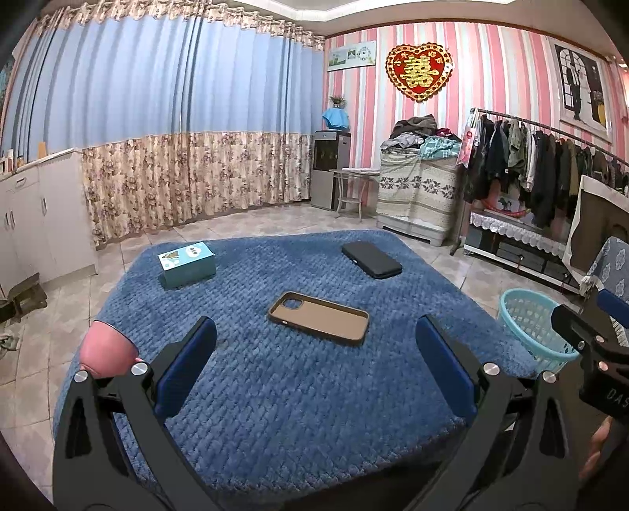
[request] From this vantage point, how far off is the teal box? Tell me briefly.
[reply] Looks like 42.0 cm.
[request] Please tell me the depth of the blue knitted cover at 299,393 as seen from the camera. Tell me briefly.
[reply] Roughly 24.3 cm from the viewpoint.
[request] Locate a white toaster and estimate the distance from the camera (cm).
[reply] I can't spot any white toaster.
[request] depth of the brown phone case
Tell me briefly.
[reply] Depth: 37.0 cm.
